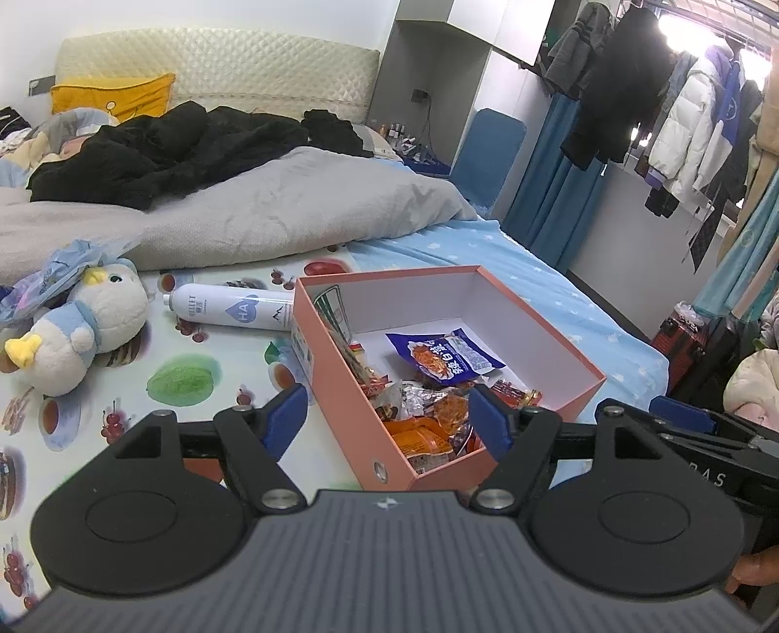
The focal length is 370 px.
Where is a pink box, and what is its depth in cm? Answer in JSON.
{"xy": [420, 300], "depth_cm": 61.0}
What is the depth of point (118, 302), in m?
0.379
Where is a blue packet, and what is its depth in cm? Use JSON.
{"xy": [450, 359], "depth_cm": 54.2}
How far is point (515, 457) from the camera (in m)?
0.075
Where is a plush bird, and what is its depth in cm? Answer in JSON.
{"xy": [106, 308], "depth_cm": 36.4}
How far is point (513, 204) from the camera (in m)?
2.558
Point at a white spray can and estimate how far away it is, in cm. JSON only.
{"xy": [193, 302], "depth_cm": 47.8}
